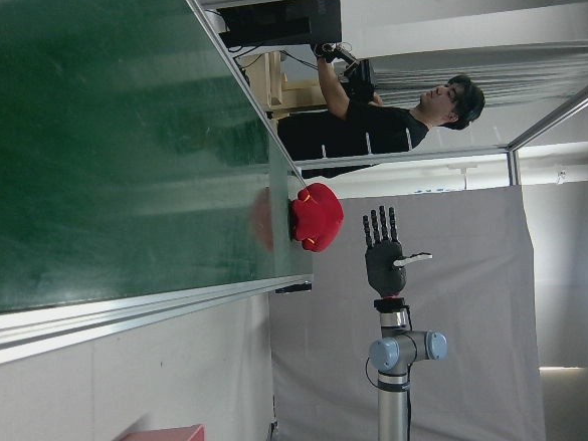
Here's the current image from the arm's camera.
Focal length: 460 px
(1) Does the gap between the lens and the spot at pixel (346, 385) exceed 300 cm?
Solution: no
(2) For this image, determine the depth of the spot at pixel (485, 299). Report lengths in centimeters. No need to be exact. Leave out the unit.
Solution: 162
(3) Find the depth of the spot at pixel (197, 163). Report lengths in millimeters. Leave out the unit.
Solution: 398
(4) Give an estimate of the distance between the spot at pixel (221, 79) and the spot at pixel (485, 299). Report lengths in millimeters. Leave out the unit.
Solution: 1413
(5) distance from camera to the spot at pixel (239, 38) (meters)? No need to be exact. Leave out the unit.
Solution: 1.18
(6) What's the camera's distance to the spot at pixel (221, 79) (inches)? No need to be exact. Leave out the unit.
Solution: 20
